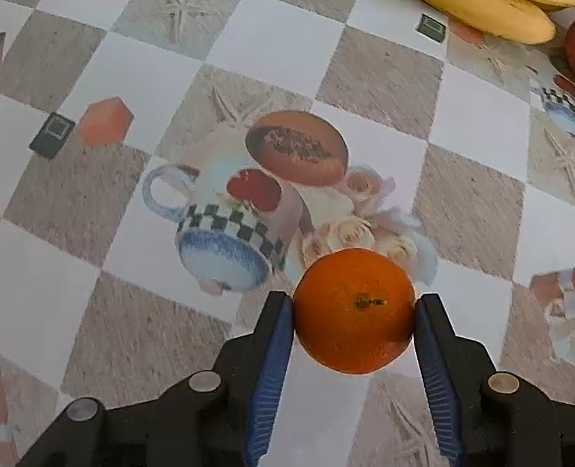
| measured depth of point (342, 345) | 12 centimetres. |
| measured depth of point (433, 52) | 24 centimetres. |
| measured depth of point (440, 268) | 20 centimetres. |
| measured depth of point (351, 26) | 24 centimetres. |
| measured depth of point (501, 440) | 6 centimetres. |
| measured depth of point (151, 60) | 21 centimetres. |
